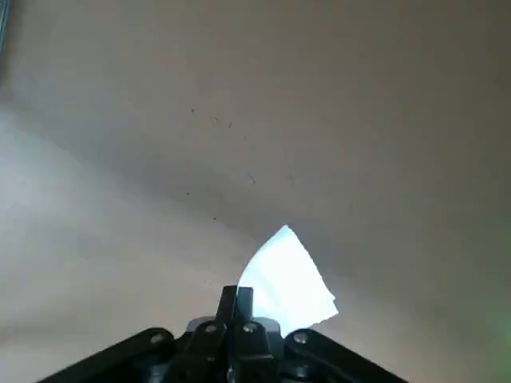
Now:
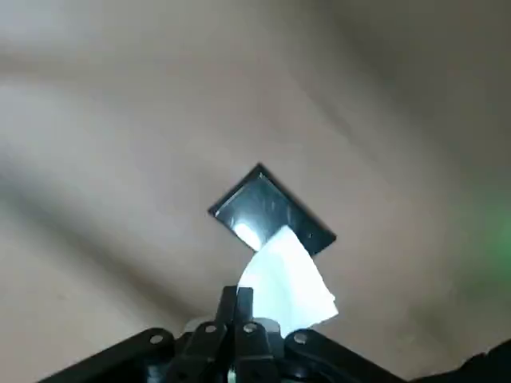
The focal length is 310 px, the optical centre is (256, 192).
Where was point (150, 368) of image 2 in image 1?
on the gripper
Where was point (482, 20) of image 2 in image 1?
[387, 202]
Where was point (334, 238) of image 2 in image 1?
out of view
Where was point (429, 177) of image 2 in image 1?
[400, 326]
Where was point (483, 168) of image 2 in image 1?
[449, 307]
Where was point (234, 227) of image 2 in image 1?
out of view
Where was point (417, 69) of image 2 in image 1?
[347, 251]
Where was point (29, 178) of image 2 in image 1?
out of view
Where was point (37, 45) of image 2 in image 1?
[23, 316]
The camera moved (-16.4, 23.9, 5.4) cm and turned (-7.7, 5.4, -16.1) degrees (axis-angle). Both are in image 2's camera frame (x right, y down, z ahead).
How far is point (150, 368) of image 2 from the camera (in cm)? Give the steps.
In image 1: it moves with the camera, so can't triangulate
Depth by eye ~ 9.7 cm
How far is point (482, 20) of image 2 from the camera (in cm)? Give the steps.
In image 1: (387, 202)
Lens distortion: small
Without the rotation = (387, 202) rotated by (7.7, -5.4, 16.1) degrees = (352, 192)
Disparity in y = 192 - 20 = 172 px
Pixels from centre = 192 - 192 = 0 px
Depth = (focal length * move down - pixels from centre * move ahead) / disparity = (310 * 23.9 - 0 * 5.4) / 172 = (7409 - 0) / 172 = 7409 / 172 = 43.1 cm
